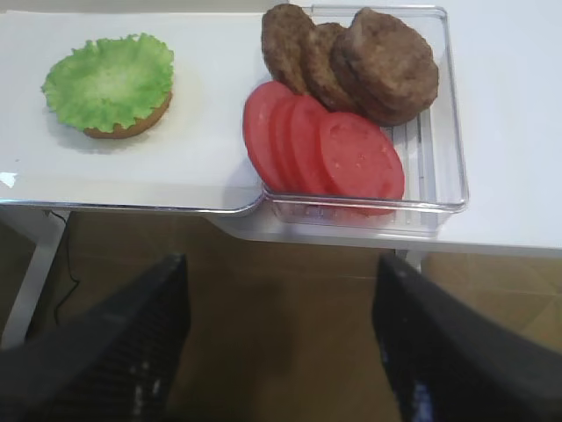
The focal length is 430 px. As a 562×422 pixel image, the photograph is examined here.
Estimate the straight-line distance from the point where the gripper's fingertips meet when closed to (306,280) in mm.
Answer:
1053

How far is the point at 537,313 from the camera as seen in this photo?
1077 millimetres

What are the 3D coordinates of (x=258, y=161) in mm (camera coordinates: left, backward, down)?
(16, -271, -23)

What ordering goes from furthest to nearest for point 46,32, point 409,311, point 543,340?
point 543,340, point 46,32, point 409,311

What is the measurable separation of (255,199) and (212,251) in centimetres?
90.9

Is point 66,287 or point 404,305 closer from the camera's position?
point 404,305

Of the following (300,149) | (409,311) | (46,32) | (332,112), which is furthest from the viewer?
(46,32)

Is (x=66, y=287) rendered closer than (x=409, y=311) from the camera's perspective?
No

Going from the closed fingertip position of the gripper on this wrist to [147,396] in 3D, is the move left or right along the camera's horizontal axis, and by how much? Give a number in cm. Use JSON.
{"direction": "left", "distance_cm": 2.8}

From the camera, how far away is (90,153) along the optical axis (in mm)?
367

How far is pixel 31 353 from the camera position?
0.221 feet

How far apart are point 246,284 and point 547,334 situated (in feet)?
2.484

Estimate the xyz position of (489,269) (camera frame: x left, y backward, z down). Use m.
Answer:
(-0.543, -1.139, 0.189)

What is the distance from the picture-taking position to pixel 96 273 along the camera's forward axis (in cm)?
120.0

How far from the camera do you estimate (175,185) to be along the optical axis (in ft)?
1.133

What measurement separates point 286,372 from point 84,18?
878 millimetres

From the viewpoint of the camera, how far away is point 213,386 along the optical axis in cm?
104.1

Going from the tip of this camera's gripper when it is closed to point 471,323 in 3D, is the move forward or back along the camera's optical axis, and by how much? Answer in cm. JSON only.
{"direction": "back", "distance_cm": 4.2}

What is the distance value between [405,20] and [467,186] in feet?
0.553

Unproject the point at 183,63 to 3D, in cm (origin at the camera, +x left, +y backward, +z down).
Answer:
(9.6, -41.5, -12.9)

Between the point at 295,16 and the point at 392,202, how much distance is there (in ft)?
0.559

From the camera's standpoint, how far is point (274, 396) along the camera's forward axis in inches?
40.23

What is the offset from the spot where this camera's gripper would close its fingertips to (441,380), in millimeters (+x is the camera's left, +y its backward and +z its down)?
(-28, 46, 7)

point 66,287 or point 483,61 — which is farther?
point 66,287

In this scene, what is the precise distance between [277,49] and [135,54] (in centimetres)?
15.6

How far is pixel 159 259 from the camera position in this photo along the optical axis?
3.964 feet

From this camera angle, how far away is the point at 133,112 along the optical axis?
1.167ft
